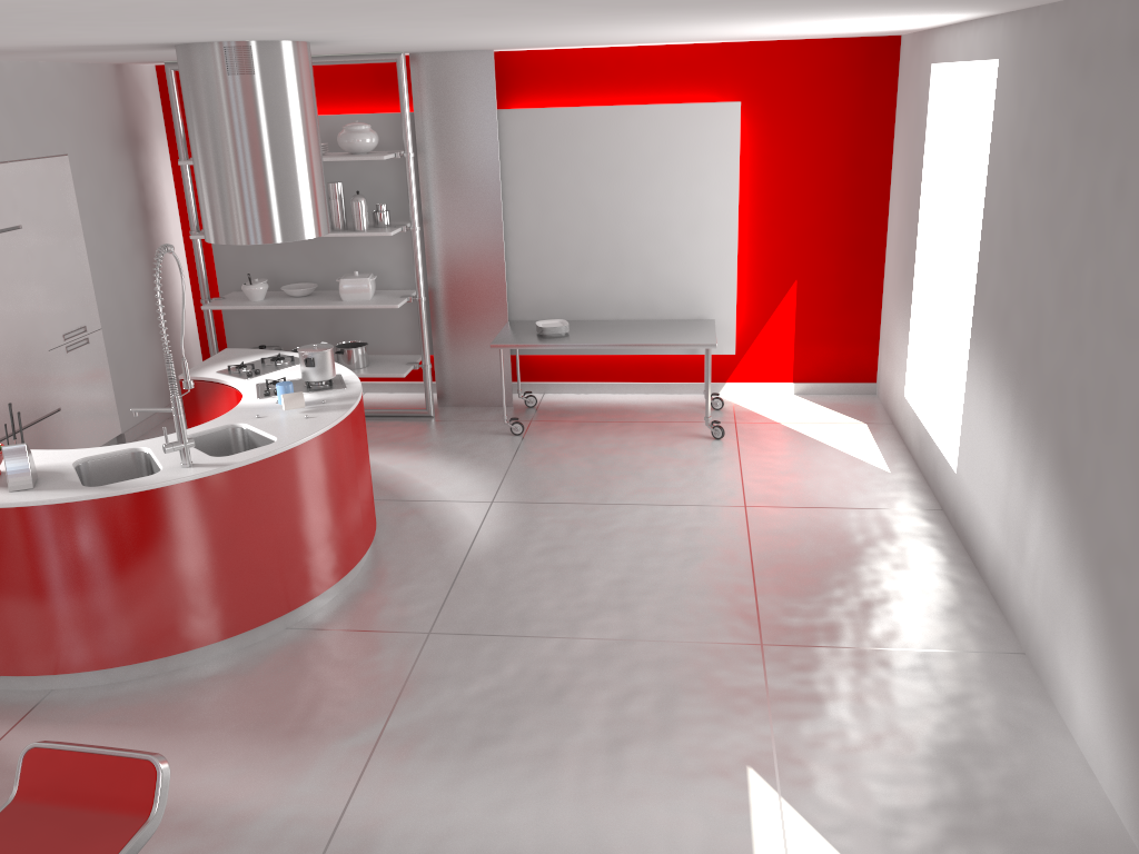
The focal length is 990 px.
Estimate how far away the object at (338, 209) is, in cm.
696.5
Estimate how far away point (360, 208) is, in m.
6.849
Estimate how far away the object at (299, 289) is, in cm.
739.9
